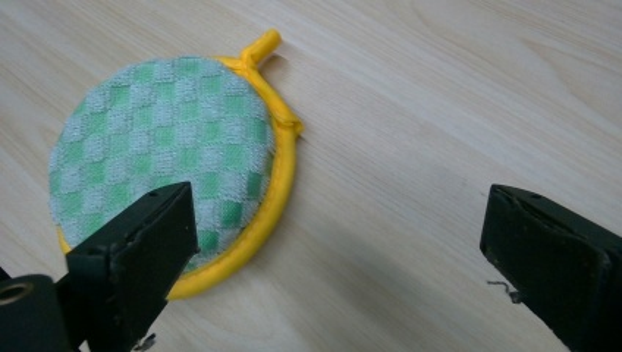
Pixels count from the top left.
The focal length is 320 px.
Find the pot holder. Give the pixel, then the depth in millimeters. Answer skip if you can't see it.
(x=166, y=156), 137 millimeters

Is point (x=528, y=228) in excess of 30 millimeters from the lens? Answer yes or no.
yes

Tell me the distance from the viewpoint to point (x=213, y=276). Answer in millimeters.
134

